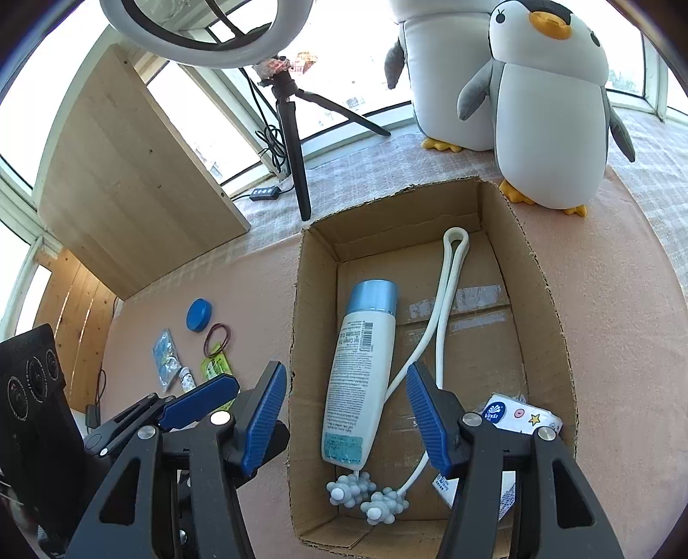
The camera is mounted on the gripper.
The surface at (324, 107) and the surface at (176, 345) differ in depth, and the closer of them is the surface at (324, 107).
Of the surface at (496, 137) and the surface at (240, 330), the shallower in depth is the surface at (496, 137).
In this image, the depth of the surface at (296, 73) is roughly 9.0 inches.
